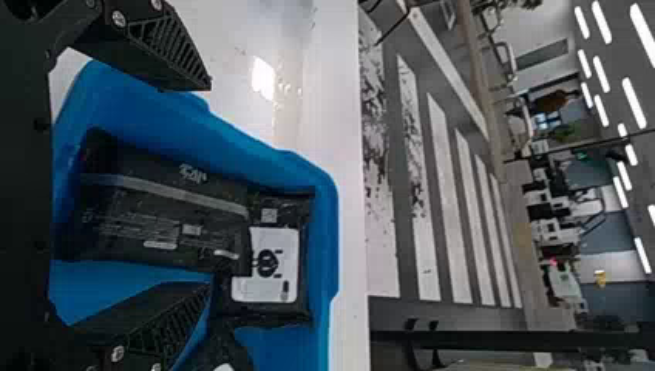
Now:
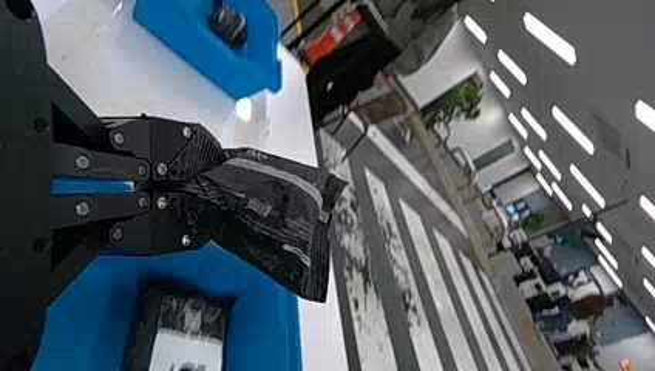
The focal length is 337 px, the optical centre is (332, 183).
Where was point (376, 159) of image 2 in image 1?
[411, 46]
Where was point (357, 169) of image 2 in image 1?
[390, 56]
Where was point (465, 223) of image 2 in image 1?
[489, 125]
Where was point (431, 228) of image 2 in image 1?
[454, 127]
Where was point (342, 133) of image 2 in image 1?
[380, 12]
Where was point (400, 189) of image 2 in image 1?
[430, 81]
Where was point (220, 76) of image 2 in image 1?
out of view
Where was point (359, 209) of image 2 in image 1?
[385, 100]
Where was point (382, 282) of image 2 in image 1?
[396, 175]
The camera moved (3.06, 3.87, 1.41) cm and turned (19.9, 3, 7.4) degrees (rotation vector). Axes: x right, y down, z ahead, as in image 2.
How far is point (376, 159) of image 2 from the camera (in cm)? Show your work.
Same point in image 1: (411, 46)
Lens distortion: small
With the camera's turn undone = (411, 46) rotated by (-19.9, -3, -7.4) degrees = (378, 163)
Disparity in y = 163 - 159 = 4 px, too small to triangulate
Depth ≈ 404.1 cm
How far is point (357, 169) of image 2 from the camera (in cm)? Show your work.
Same point in image 1: (390, 56)
Lens distortion: small
With the camera's turn undone = (390, 56) rotated by (-19.9, -3, -7.4) degrees = (360, 174)
Disparity in y = 174 - 169 = 5 px, too small to triangulate
Depth ≈ 328.2 cm
